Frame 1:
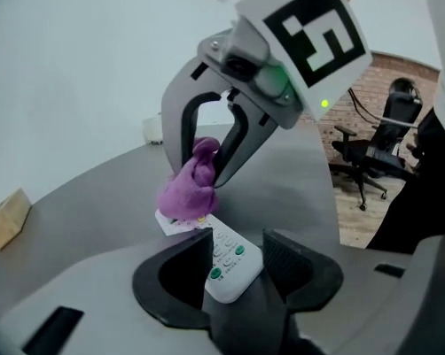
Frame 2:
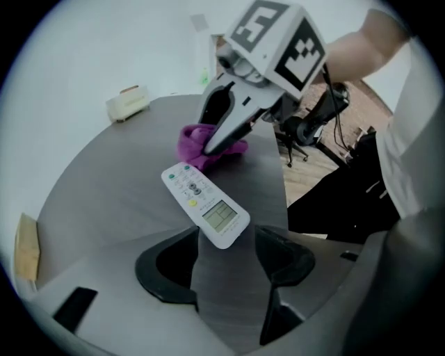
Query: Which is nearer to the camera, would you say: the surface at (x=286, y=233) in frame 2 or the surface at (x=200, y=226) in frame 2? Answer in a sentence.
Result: The surface at (x=286, y=233) in frame 2 is closer.
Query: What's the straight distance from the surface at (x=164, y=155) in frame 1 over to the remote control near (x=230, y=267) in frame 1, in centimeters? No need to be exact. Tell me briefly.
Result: Just about 42 centimeters.
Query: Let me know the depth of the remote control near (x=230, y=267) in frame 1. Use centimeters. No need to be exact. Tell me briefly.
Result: 9 centimeters, roughly.
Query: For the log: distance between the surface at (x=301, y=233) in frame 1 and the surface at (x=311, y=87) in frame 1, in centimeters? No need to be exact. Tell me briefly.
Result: 14 centimeters or so.
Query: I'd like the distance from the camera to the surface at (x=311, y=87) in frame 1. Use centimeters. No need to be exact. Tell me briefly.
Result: 8 centimeters, roughly.
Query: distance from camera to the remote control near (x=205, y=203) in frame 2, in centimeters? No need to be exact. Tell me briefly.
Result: Somewhere near 11 centimeters.
